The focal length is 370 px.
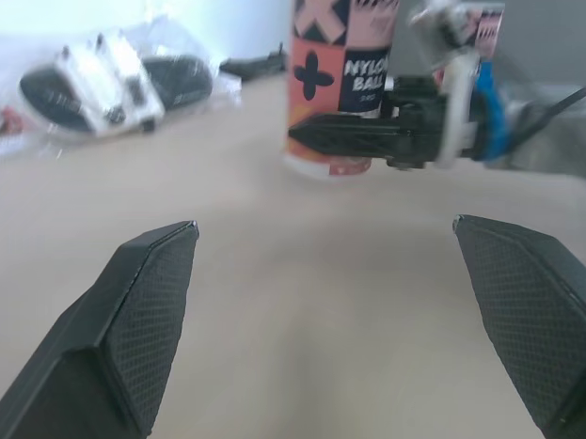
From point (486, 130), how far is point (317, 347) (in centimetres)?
18.9

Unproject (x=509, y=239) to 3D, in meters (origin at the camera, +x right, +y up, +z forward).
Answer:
(0.045, -0.004, 0.077)

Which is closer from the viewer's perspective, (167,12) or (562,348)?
(562,348)

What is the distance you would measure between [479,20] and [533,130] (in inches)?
10.16

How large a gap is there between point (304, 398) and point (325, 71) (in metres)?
0.204

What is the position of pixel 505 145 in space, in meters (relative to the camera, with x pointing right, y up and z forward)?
(0.152, 0.053, 0.263)

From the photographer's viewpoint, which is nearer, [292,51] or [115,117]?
[292,51]

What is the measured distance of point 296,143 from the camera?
11.13 inches

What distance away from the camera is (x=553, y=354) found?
0.063 meters

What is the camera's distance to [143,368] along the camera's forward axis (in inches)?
2.59

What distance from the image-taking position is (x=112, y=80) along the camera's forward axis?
1.528 ft

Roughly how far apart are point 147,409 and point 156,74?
53.6 cm

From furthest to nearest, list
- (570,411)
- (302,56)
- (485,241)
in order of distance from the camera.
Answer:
(302,56)
(485,241)
(570,411)

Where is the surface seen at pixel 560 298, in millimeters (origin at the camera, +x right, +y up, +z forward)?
(45, -13, 62)

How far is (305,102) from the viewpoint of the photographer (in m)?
0.274

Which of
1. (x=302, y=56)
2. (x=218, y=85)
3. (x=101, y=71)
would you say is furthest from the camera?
(x=218, y=85)

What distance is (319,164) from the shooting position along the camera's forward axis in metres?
0.290

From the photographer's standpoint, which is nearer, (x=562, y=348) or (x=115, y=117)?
(x=562, y=348)

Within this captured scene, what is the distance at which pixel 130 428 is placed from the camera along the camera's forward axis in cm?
6.4

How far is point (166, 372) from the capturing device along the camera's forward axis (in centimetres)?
7.6

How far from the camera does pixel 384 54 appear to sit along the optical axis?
256 millimetres
